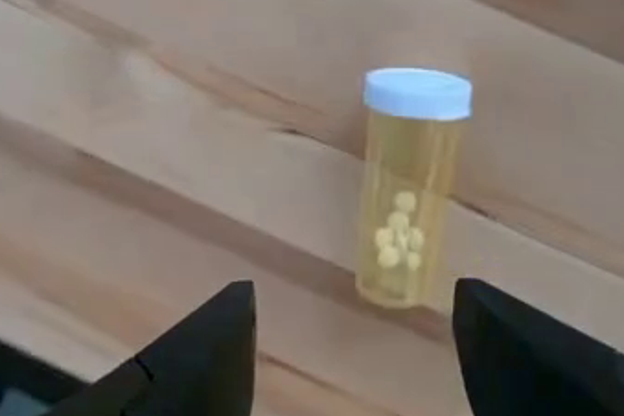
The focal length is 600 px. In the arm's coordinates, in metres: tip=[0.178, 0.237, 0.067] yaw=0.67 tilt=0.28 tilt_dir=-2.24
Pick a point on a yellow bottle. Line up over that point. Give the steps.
Yellow bottle: pixel (416, 98)
Spot straight below the gripper: (409, 171)
Error right in the image ~ 0.001 m
Error up in the image ~ 0.022 m
Image right, in the arm's axes = (cos(yaw), sin(yaw)) = (cos(0.67), sin(0.67)) = (0.784, 0.621)
Image up, in the arm's axes = (-sin(yaw), cos(yaw)) = (-0.621, 0.784)
Move = error right * image right + error up * image up = 0.001 * (0.784, 0.621) + 0.022 * (-0.621, 0.784) = (-0.013, 0.018) m
New position = tip + move = (0.178, 0.237) + (-0.013, 0.018) = (0.165, 0.255) m
Length of the move = sqrt((-0.013)**2 + 0.018**2) = 0.022 m
Lined up before the move (within 0.02 m)? 0.022 >= 0.02, so no
